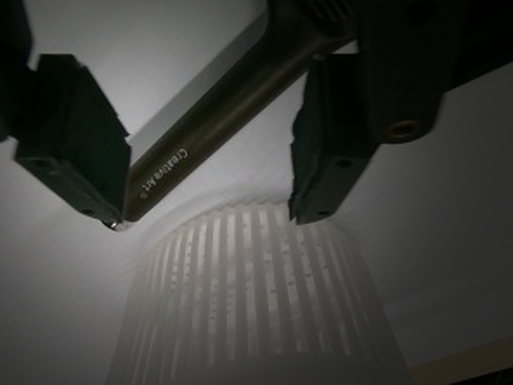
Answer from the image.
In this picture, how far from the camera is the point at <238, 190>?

Roughly 0.176 metres.

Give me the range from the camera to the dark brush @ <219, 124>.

Estimated at 0.136 metres.

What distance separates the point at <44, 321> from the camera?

Estimated at 0.241 metres.

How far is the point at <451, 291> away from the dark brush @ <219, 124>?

Just about 0.183 metres.

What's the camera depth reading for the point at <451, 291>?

I'd estimate 0.231 metres.

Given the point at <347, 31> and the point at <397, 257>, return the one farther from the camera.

The point at <397, 257>.

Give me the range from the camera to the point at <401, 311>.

The camera is 0.243 metres from the point at <401, 311>.

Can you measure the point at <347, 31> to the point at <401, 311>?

Roughly 0.186 metres.

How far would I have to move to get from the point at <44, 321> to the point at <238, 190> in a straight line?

It's about 0.172 metres.

